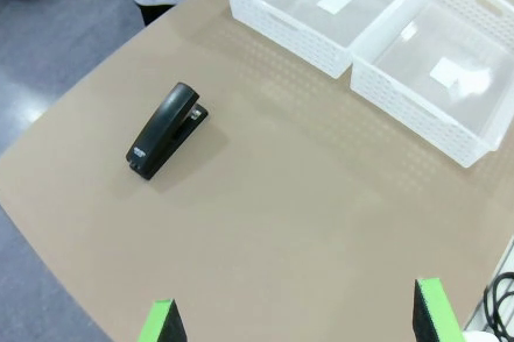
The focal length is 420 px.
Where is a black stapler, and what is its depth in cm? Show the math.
Position in the image: (178, 113)
Endpoints: (131, 168), (197, 93)
Size in pixels = √((197 − 131)² + (168 − 93)²) = 100 px
Real size ≈ 11.8 cm
Depth = focal length × real size ÷ size in pixels = 420 × 11.8 ÷ 100 = 49.6 cm
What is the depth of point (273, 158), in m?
0.518
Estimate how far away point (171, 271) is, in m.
0.462
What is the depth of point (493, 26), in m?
0.587
